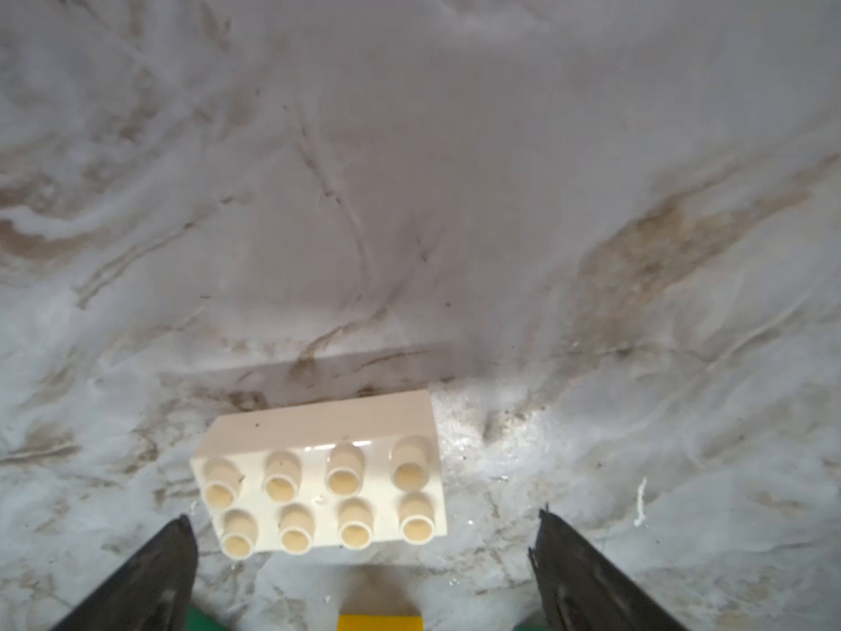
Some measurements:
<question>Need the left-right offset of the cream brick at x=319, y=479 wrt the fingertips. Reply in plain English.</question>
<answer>In the left-right direction, the cream brick at x=319, y=479 is displaced from the claw by 0.012 m to the left.</answer>
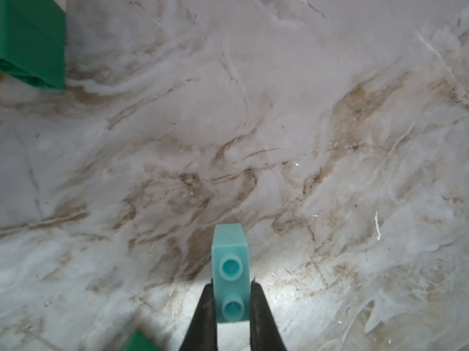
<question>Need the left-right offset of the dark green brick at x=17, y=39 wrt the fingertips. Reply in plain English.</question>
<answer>In the left-right direction, the dark green brick at x=17, y=39 is displaced from the claw by 0.091 m to the left.</answer>
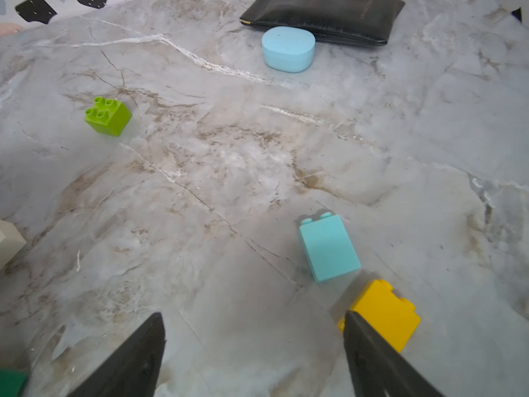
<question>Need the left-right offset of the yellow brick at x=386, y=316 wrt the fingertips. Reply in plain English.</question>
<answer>In the left-right direction, the yellow brick at x=386, y=316 is displaced from the claw by 0.082 m to the right.</answer>
